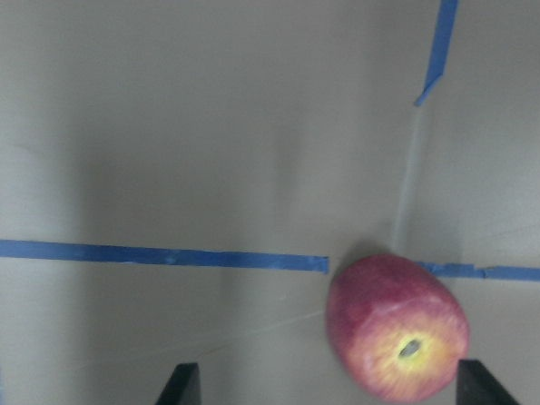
How big is the sideways gap from the hand to the apple @ x=397, y=329, and which way? Tell me briefly. Answer: Approximately 3.8 centimeters to the right.
Does the TCP fall short of the apple @ x=397, y=329 after 3 centimeters along its heading? (yes/no) Answer: Yes.
